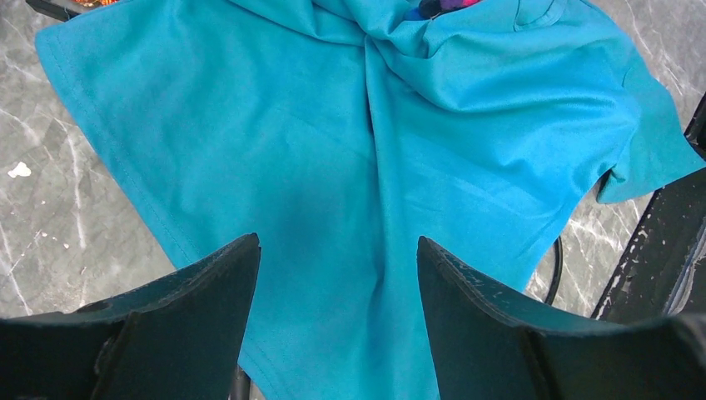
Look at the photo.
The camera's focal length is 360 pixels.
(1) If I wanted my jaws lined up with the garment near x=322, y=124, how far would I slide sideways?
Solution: For the garment near x=322, y=124: 2cm to the left.
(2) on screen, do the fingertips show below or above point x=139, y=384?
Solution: In the frame, the fingertips are above point x=139, y=384.
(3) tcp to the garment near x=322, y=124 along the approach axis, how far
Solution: Roughly 15cm.
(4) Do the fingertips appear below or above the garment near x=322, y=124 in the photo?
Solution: The fingertips appear below the garment near x=322, y=124 in the photo.
